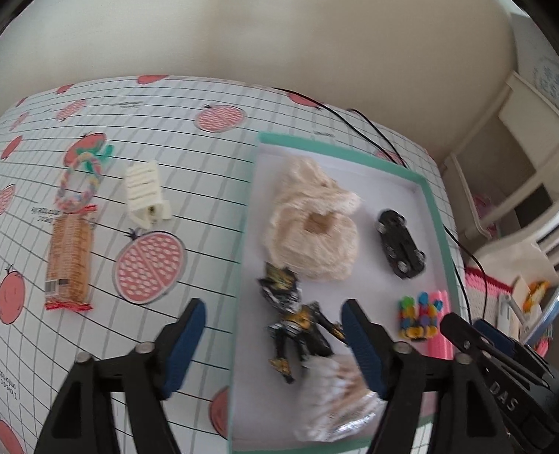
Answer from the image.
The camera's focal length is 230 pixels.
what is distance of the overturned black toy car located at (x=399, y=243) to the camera 0.204 meters
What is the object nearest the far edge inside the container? A crumpled beige fabric scrunchie
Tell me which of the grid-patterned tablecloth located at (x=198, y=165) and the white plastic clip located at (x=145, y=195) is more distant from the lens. the grid-patterned tablecloth
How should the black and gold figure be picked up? Grip it gently around its main body rather than by its thin limbs, which could bend or snap.
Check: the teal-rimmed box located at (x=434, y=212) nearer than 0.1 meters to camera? no
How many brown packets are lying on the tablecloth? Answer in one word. One
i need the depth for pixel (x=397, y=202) 0.266 meters
